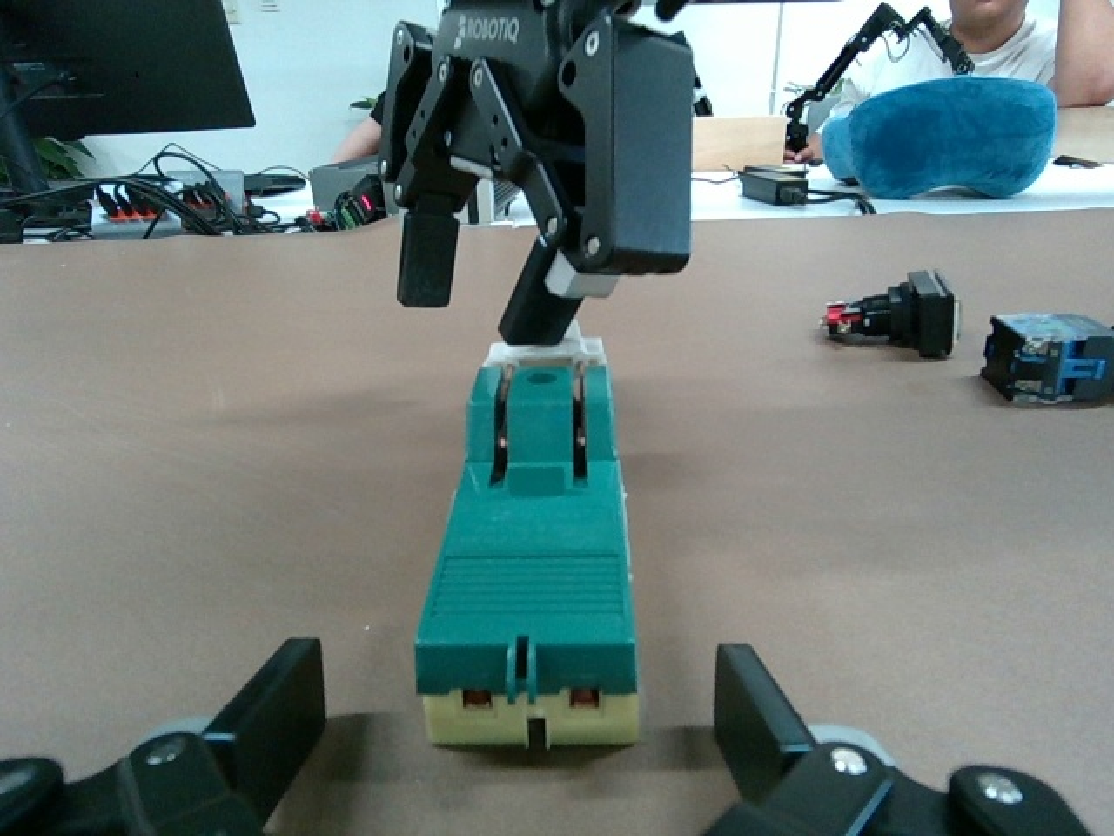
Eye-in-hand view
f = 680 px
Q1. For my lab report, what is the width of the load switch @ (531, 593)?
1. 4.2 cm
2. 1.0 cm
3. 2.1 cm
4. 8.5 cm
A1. 1

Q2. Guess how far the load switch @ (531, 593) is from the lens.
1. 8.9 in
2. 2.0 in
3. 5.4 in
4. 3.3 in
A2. 3

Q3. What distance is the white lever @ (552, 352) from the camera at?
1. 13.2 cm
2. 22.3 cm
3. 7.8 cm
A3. 2

